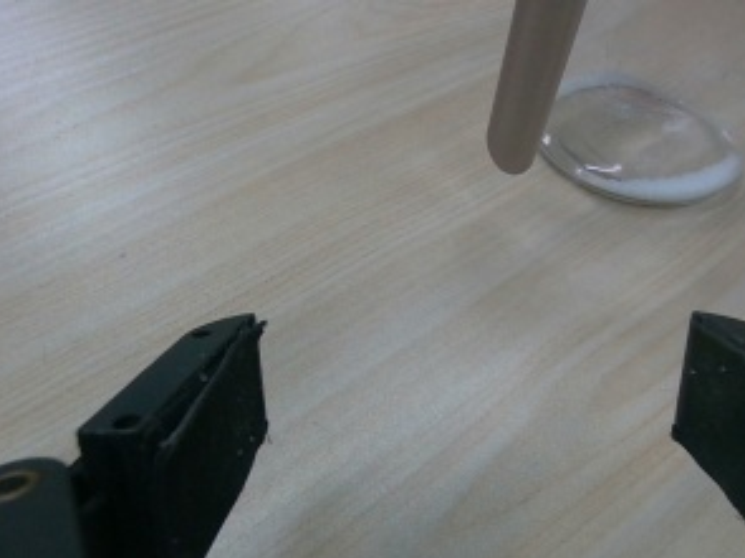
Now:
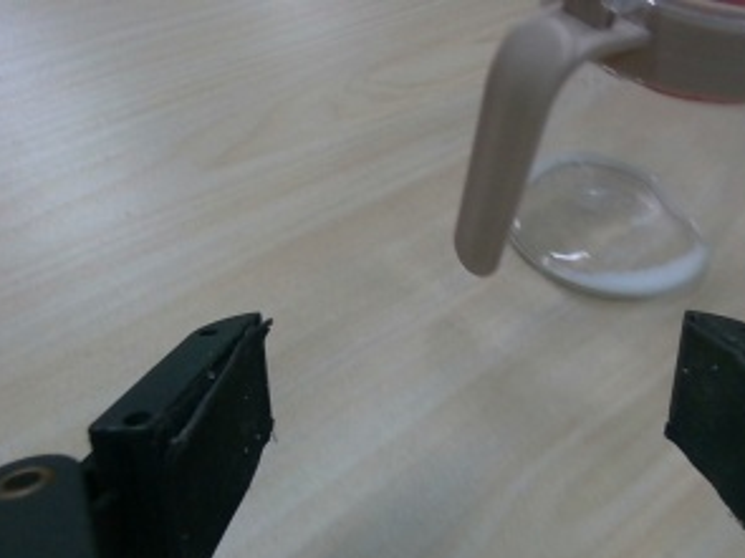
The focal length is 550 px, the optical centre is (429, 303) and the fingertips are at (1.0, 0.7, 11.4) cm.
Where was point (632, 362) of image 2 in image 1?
[666, 265]
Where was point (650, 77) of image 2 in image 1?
out of view
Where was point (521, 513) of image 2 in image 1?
[557, 401]
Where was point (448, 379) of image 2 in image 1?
[480, 279]
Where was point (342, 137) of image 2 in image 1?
[367, 54]
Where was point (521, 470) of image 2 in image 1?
[556, 363]
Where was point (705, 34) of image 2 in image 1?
out of view
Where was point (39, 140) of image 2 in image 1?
[50, 60]
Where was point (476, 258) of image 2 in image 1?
[508, 159]
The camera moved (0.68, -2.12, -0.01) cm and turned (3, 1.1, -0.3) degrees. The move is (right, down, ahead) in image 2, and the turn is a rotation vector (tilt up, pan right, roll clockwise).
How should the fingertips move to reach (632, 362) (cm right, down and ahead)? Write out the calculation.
In image 1: (666, 265)
Lens distortion: small
Without the rotation = (666, 265) rotated by (-3, -1.1, 0.3) degrees = (653, 295)
Disparity in y = 295 − 362 = -67 px
Pixels from centre = 295 − 303 = -8 px
Depth = (focal length × move down − pixels from centre × move ahead) / disparity = (550 × (-2.12) − (-8) × (-0.01)) / (-67) = (-1166 − 0.08) / (-67) = -1166.08 / (-67) = 17.4 cm
Right of the camera = (x − centre x) × depth / focal length = (632 − 429) × 17.4 / 550 = 6.4 cm
Down from the camera = (y − centre y) × depth / focal length = (362 − 303) × 17.4 / 550 = 1.9 cm
Offset = (right, down, depth) − fingertips = (6.4, 1.9, 17.4) − (1.0, 0.7, 11.4) = (5.4, 1.2, 6.0) cm
Between the fingers? no
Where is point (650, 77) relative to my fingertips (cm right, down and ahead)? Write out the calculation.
In image 1: out of view, so can't triangulate
Estimated depth ≈ 12.9 cm
Right of the camera = (x − centre x) × depth / focal length = (650 − 429) × 12.9 / 550 = 5.2 cm
Down from the camera = (y − centre y) × depth / focal length = (77 − 303) × 12.9 / 550 = -5.3 cm
Offset = (right, down, depth) − fingertips = (5.2, -5.3, 12.9) − (1.0, 0.7, 11.4) = (4.2, -6.0, 1.5) cm
Between the fingers? no
